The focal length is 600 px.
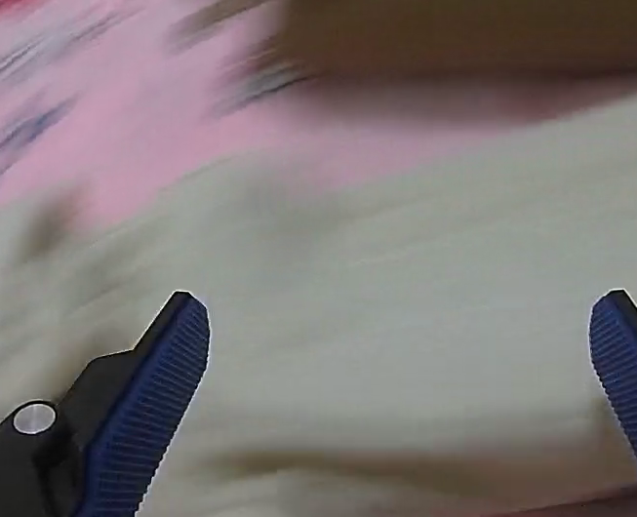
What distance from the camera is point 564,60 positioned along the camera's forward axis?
27.5 centimetres

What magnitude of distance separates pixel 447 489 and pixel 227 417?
0.08 meters

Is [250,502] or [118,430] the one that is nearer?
[118,430]

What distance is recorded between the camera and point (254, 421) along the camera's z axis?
19.3cm

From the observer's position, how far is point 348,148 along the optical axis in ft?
1.19

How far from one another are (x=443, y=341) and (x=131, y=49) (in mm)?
591

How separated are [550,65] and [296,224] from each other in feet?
0.51

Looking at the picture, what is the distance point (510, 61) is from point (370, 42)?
8.7cm

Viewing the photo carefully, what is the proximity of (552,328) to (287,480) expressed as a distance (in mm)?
96

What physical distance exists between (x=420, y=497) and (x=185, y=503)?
0.271ft

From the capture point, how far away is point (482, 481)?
16.4 cm

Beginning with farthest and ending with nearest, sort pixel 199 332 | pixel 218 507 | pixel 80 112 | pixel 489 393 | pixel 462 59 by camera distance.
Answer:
pixel 80 112 > pixel 462 59 > pixel 218 507 > pixel 489 393 > pixel 199 332

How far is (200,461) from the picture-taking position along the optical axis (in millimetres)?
201

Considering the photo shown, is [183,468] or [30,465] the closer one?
[30,465]

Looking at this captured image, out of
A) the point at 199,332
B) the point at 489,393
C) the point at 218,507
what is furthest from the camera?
the point at 218,507

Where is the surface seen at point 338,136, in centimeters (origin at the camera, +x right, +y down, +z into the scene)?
(1.2, -7.8, 37.6)

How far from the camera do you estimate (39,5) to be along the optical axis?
1083 millimetres

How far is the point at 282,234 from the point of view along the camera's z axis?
25.7 centimetres

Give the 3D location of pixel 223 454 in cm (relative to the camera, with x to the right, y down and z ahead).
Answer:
(-3.3, 6.7, 19.7)

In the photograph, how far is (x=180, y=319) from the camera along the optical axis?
109mm

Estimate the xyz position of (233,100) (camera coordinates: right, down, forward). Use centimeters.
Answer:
(-6.9, -12.4, 46.4)

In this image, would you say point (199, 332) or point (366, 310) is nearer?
point (199, 332)

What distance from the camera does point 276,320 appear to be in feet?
0.73
